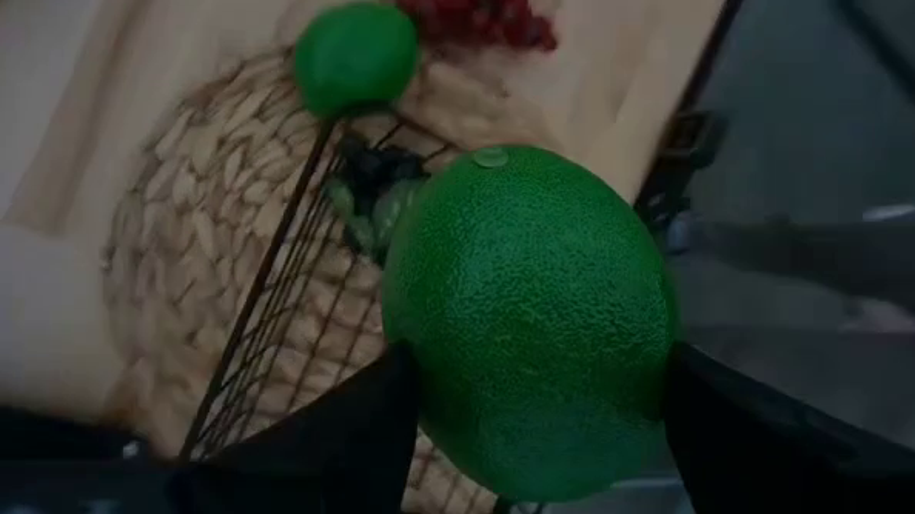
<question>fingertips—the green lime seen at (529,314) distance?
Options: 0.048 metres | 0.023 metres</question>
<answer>0.023 metres</answer>
